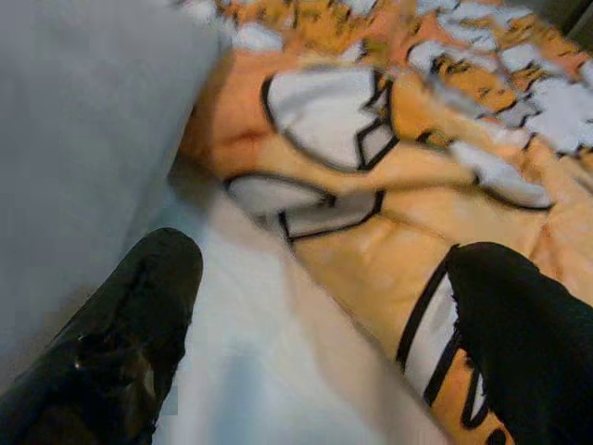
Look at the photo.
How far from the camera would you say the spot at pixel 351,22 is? 53.2 cm, roughly.
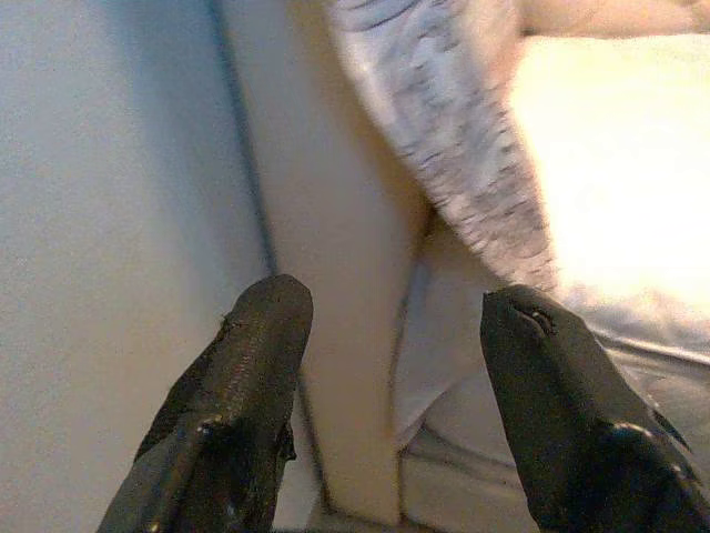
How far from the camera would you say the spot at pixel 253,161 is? 41.8 cm, roughly.
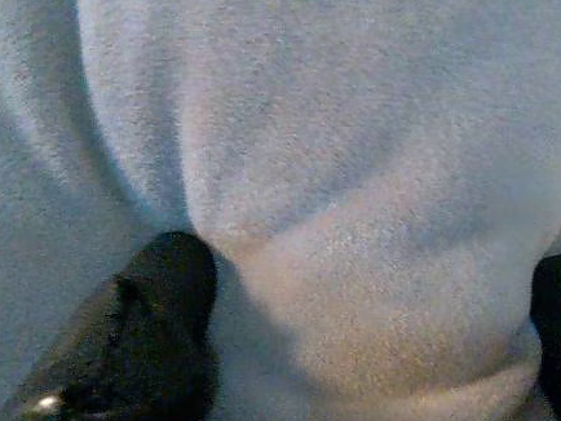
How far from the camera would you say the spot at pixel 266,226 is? 8.3 cm, roughly.
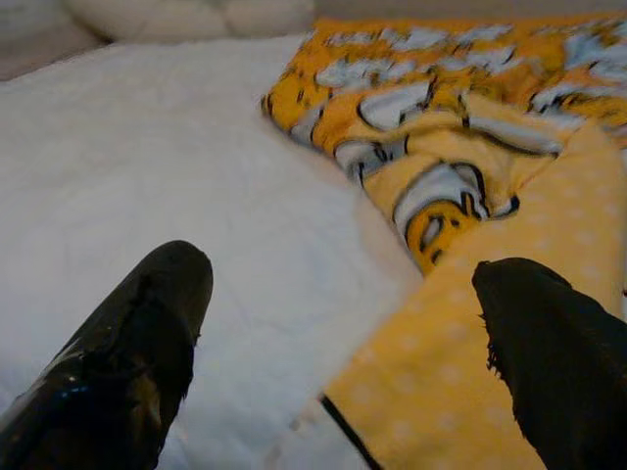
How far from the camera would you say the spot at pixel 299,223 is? 39.2 cm, roughly.
